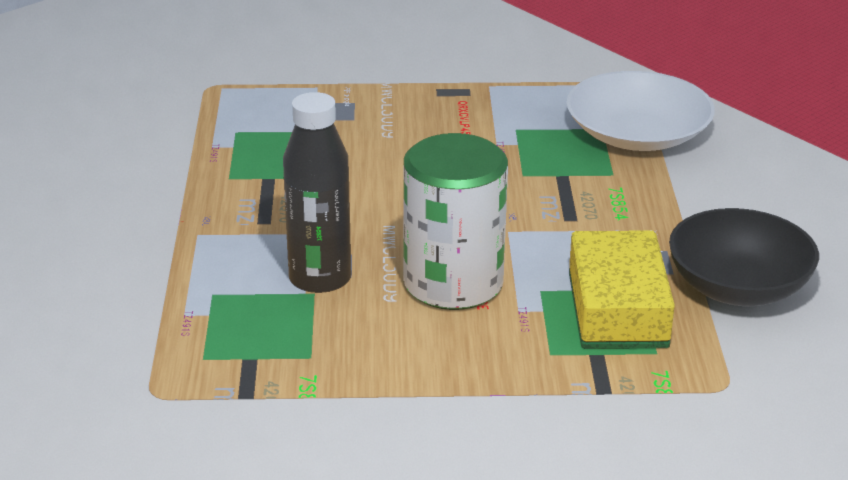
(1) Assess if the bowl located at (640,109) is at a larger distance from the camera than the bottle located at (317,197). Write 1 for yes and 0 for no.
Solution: 1
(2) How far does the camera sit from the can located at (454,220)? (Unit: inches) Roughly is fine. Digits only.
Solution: 44
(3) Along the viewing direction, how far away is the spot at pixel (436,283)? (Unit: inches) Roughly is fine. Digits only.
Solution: 45
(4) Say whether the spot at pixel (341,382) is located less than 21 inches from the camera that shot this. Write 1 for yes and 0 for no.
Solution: 0
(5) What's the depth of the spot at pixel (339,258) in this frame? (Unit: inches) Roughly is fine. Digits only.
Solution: 46
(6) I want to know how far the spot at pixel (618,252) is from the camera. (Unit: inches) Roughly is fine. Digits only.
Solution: 46
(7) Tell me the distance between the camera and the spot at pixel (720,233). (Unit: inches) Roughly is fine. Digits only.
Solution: 48
